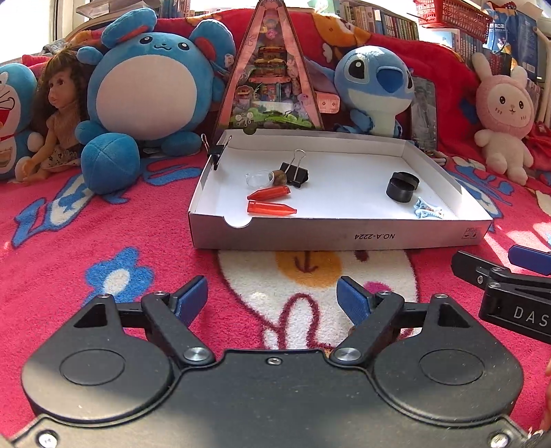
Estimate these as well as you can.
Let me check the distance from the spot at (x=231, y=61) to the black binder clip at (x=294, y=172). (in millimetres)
211 mm
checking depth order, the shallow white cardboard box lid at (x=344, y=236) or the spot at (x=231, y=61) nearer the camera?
The shallow white cardboard box lid at (x=344, y=236)
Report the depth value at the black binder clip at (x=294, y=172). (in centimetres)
29.1 cm
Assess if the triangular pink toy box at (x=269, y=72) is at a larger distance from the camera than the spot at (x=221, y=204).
Yes
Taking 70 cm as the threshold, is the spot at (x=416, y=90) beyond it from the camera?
No
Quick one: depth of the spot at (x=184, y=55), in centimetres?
29.7 cm
